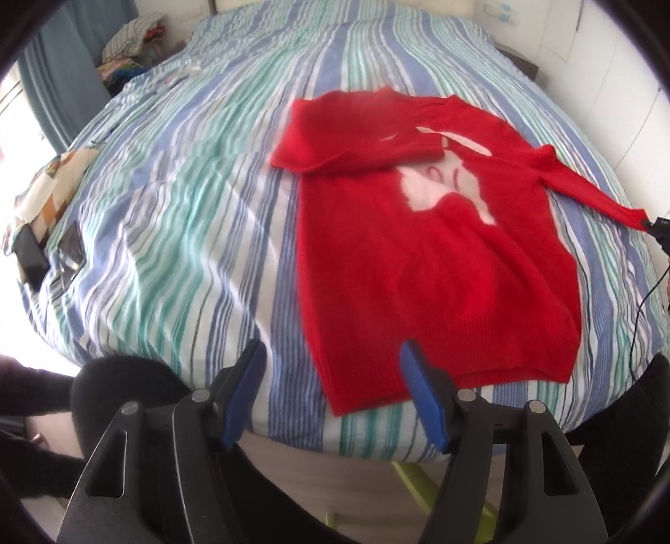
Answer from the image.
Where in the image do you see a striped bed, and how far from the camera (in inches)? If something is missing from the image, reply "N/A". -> x=189, y=218, 10.8 inches
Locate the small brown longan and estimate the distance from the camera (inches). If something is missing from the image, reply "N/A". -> N/A
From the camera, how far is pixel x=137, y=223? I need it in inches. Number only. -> 11.0
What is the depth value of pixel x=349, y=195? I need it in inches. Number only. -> 10.6
